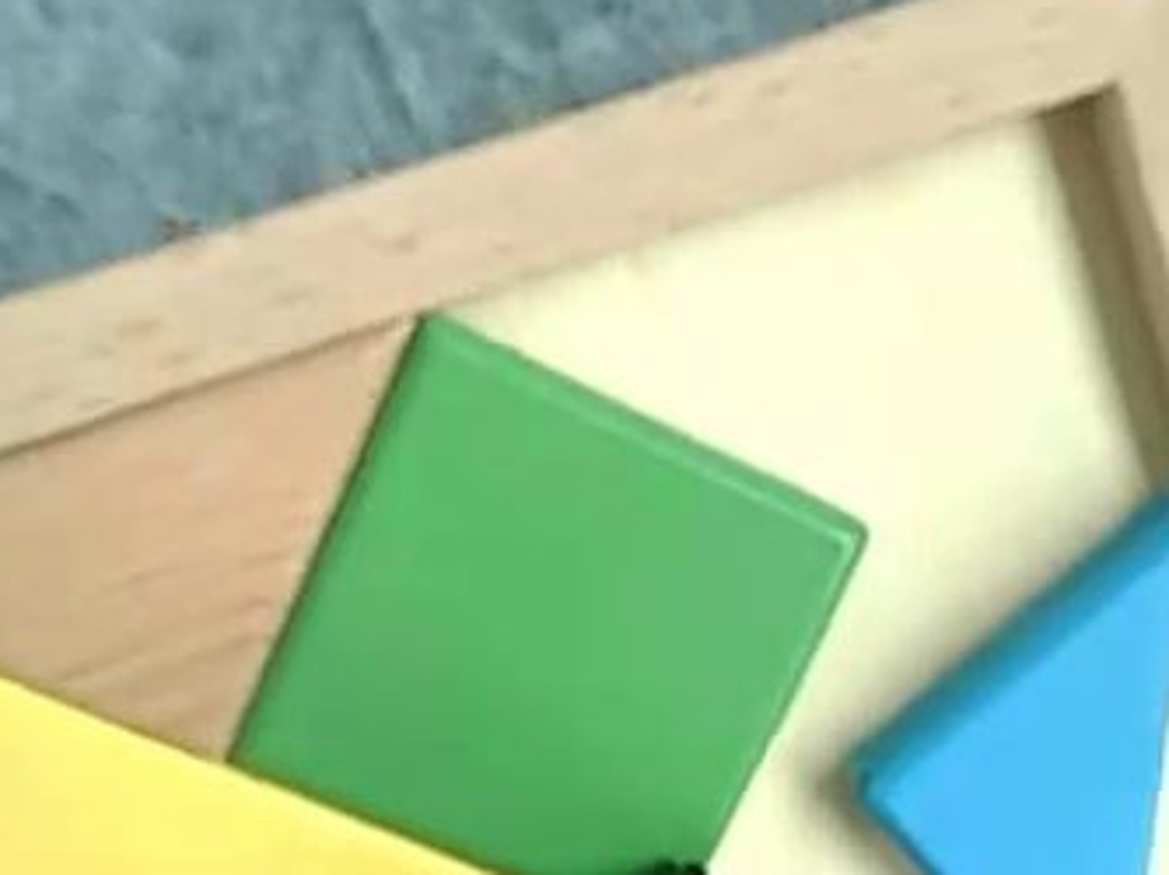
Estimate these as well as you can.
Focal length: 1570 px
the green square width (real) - 3 cm
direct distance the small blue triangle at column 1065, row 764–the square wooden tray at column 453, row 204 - 6 cm
